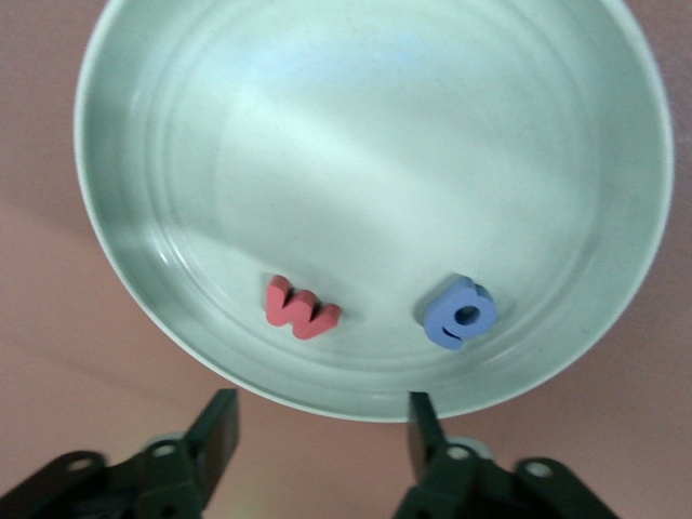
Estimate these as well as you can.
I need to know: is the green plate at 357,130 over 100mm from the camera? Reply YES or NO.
YES.
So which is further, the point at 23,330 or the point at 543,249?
The point at 23,330 is deeper.
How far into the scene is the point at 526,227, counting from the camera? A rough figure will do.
I'd say 160mm.
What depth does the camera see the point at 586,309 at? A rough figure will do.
Close to 157mm.
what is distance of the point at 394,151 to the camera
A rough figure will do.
Somewhere near 152mm.
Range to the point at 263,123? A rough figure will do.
About 153mm from the camera.
